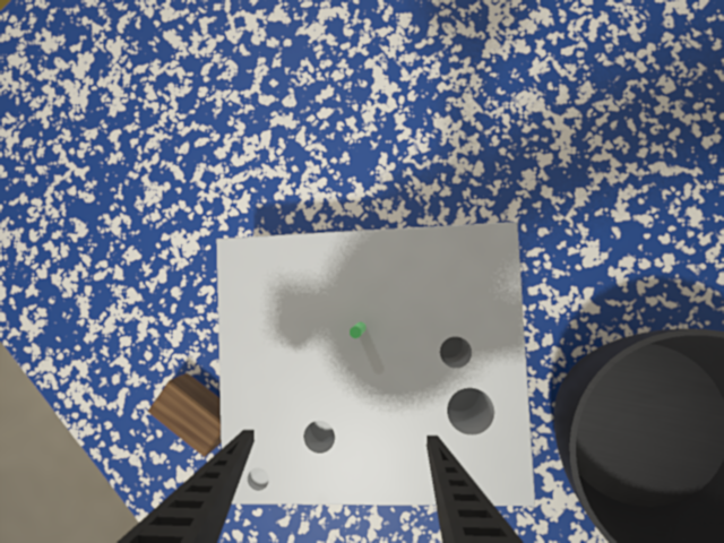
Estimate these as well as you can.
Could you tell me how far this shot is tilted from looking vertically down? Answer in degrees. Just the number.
6
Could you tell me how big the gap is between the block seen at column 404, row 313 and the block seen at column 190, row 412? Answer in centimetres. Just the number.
1.1
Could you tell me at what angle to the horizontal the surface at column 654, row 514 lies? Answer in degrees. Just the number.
72
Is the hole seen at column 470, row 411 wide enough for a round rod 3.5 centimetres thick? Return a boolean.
False
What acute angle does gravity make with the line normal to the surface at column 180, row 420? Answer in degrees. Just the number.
0
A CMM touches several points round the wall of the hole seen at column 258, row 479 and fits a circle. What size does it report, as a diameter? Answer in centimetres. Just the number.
1.2
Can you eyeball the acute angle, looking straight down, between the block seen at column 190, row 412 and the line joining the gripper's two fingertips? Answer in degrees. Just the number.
34
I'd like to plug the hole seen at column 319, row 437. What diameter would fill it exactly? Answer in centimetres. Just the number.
1.8
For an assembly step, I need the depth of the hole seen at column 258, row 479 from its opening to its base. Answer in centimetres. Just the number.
0.4
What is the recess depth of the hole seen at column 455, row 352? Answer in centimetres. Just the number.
3.4
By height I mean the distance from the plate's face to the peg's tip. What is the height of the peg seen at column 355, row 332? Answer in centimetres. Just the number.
2.6
